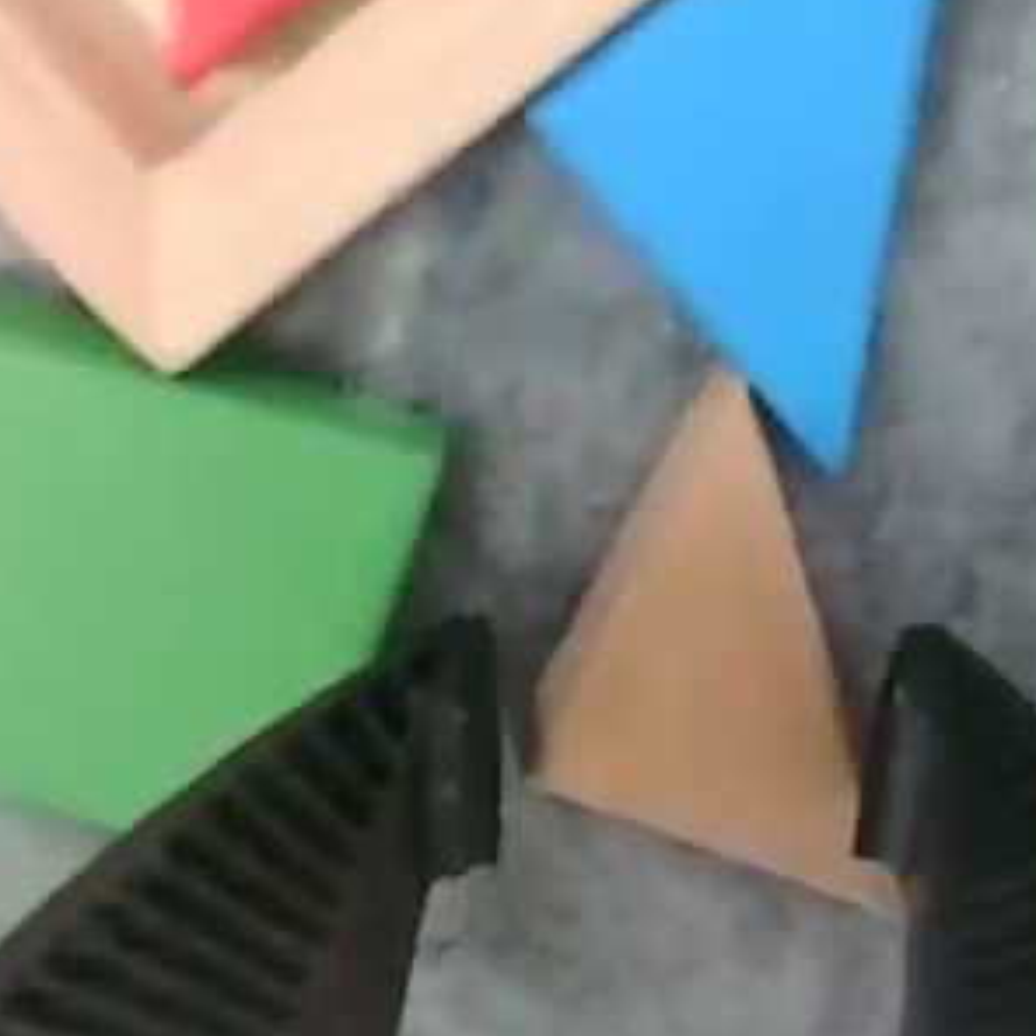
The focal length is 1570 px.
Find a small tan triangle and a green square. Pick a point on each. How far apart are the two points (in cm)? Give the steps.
Small tan triangle: at (705, 663), depth ≈ 12.1 cm
Green square: at (141, 607), depth ≈ 11.4 cm
Difference across the image ≈ 4.2 cm
Depth difference = 12.1 - 11.4 = 0.7 cm
Distance = sqrt(difference across the image^2 + depth difference^2) = sqrt(4.2^2 + 0.7^2) = 4.3 cm
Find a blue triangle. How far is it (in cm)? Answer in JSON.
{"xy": [796, 145], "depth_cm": 10.5}
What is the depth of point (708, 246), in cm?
10.7
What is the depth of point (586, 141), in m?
0.10
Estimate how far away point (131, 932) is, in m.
0.09
